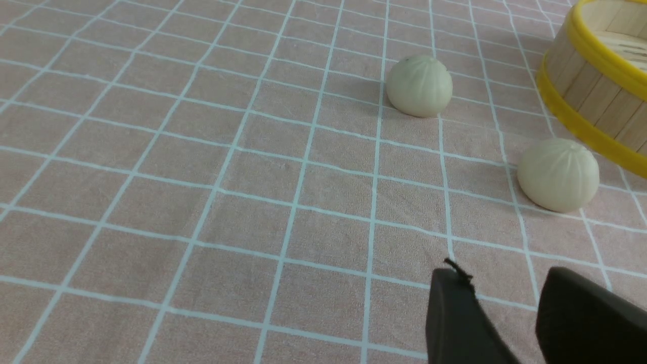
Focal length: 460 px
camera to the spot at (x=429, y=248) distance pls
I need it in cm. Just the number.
26.2
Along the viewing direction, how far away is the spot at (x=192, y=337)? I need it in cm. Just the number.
19.9
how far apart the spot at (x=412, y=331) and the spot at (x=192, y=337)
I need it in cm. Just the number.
10.2
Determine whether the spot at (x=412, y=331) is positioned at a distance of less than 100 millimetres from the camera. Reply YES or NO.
NO
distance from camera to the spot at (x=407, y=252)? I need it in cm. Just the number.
25.7
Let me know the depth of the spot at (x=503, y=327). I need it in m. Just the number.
0.233
